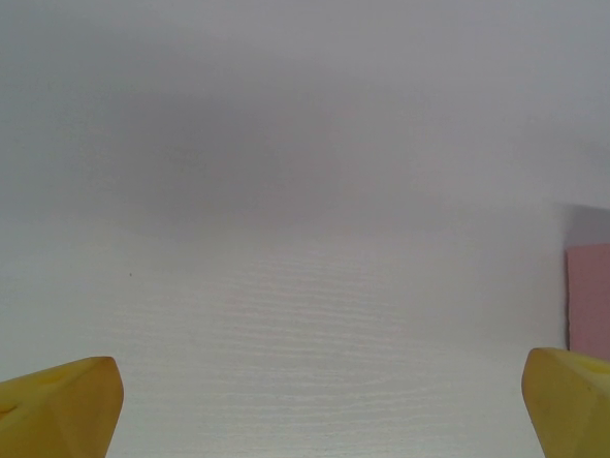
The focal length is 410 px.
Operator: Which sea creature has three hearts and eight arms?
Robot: The octopus has three hearts and eight arms.
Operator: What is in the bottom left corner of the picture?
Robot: A yellow gripper finger
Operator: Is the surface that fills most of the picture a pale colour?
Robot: Yes, it is a pale whitish-grey.
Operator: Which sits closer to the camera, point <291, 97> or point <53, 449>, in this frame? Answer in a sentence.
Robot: I'd say point <53, 449>.
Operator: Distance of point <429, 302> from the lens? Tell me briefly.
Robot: Depth: 232 millimetres.
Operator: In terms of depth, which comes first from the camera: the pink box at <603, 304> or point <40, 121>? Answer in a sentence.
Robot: Point <40, 121> is closer.
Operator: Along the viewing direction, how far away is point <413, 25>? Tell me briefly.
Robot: 257 millimetres.
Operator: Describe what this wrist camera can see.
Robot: The view is mostly a plain, pale surface with faint wavy lines and a soft grey shadow across its upper part. Two yellow gripper fingers poke in at the bottom corners, and a pink object is partly visible at the right edge.
